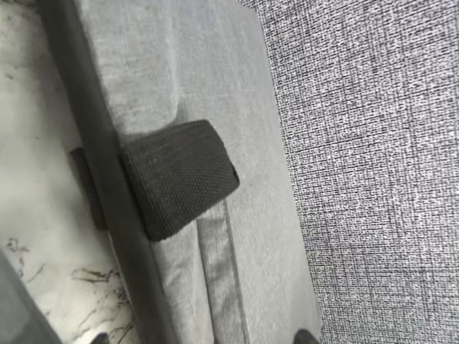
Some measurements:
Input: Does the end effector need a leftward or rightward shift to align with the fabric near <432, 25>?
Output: right
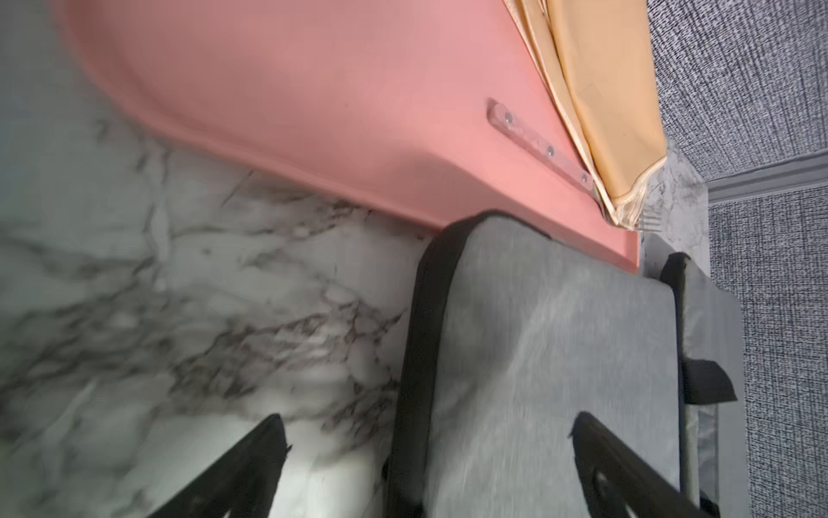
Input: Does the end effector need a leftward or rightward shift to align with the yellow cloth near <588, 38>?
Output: right
